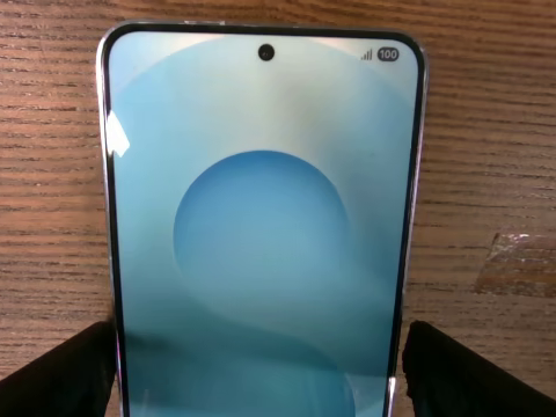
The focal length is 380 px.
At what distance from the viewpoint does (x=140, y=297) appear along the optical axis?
0.085 meters

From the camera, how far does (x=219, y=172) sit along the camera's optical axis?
80mm

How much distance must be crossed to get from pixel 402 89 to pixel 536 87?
0.044 metres

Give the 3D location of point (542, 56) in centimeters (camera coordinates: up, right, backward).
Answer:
(3.8, 6.7, -9.6)

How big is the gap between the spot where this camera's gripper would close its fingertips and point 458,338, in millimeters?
58

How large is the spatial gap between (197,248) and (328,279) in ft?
0.101

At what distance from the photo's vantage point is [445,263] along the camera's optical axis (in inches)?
4.10

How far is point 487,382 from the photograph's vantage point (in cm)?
6.6

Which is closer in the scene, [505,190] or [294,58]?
[294,58]

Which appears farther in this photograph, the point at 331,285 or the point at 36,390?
the point at 331,285

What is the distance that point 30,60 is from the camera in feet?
0.274

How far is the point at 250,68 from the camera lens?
7.7cm

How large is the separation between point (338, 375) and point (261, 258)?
0.036 metres

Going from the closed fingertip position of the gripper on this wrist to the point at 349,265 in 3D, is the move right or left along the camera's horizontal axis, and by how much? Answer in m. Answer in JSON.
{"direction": "right", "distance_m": 0.021}

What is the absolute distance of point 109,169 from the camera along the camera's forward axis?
0.079 m

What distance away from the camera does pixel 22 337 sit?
96mm

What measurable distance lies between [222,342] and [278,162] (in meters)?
0.044

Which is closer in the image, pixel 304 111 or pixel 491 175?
pixel 304 111

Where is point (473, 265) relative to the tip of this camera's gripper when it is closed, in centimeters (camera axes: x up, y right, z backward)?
(1.8, 5.8, -1.0)

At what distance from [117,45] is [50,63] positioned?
22 millimetres

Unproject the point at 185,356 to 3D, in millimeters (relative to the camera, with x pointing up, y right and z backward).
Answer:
(-35, -22, -88)

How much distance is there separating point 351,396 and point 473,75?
86 millimetres

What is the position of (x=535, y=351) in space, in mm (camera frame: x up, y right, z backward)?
(-42, 76, -113)

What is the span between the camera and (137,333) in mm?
87
